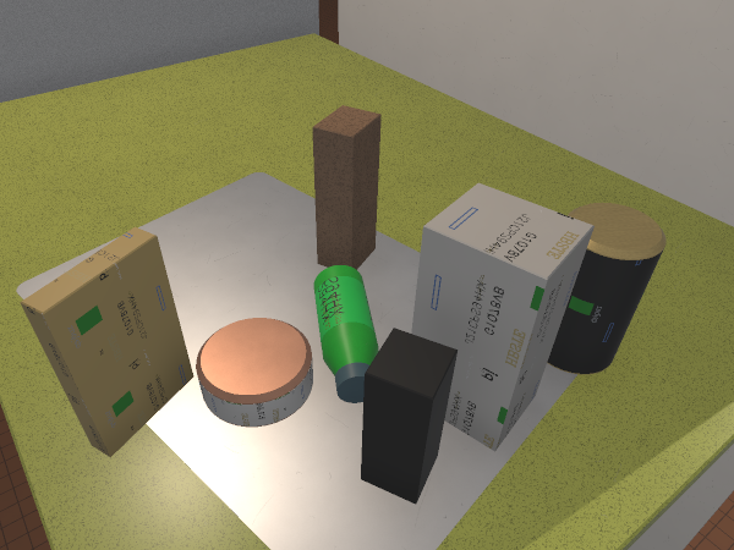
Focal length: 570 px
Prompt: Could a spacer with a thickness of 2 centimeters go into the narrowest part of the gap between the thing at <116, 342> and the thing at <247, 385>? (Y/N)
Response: N

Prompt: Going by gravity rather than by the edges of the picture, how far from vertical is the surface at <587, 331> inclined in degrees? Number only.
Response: 0

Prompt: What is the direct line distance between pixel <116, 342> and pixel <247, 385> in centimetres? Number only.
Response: 9

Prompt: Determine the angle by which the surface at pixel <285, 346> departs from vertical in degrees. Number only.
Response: 90

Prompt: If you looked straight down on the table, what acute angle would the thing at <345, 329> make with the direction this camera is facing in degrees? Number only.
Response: 10

